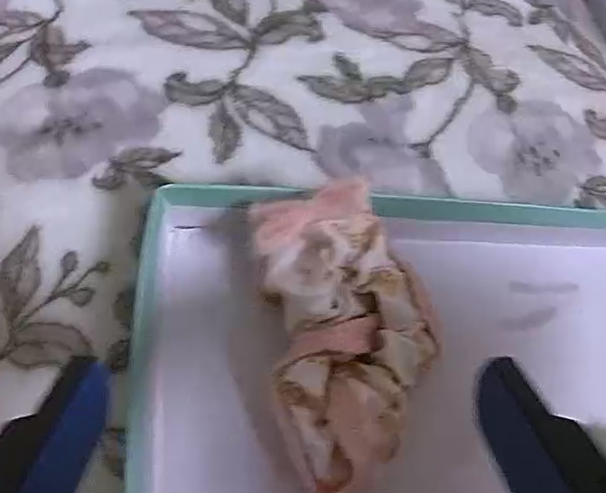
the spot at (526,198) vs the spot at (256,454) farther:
The spot at (526,198).
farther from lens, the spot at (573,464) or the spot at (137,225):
The spot at (137,225).
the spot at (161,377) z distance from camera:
186 mm.
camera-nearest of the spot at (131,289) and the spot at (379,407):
The spot at (379,407).
